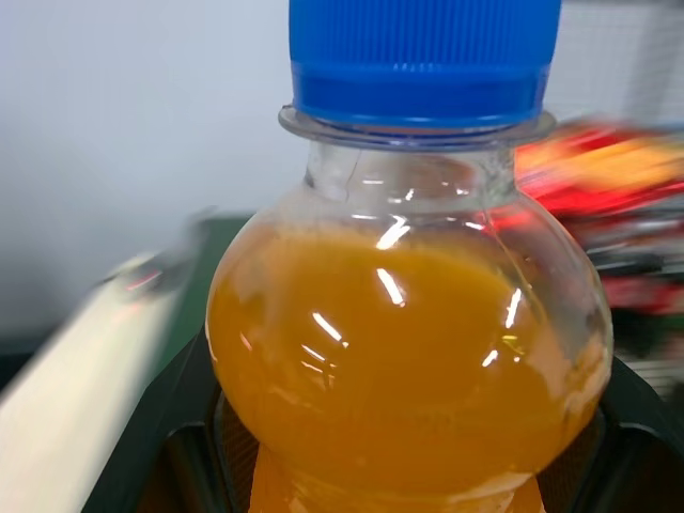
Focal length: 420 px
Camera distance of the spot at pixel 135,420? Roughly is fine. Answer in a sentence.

The image puts the spot at pixel 135,420 at a depth of 64 millimetres.

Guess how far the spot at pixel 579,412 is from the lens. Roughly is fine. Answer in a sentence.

The spot at pixel 579,412 lies at roughly 62 millimetres from the camera.

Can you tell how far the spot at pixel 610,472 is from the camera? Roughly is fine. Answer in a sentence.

The camera sees the spot at pixel 610,472 at a depth of 62 millimetres.

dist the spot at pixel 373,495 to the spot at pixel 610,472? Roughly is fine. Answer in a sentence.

In the real scene, the spot at pixel 373,495 and the spot at pixel 610,472 are separated by 36 millimetres, point to point.

